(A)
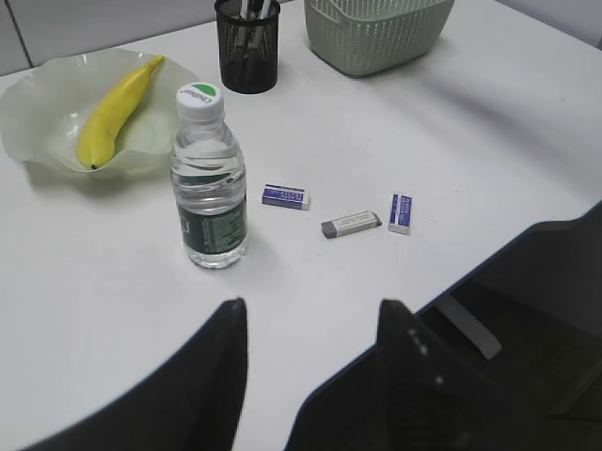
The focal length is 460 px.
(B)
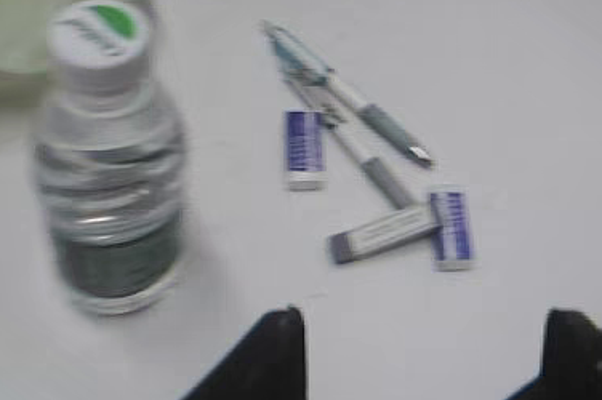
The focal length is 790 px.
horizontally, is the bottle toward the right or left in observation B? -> Left.
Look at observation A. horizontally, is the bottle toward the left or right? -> Left.
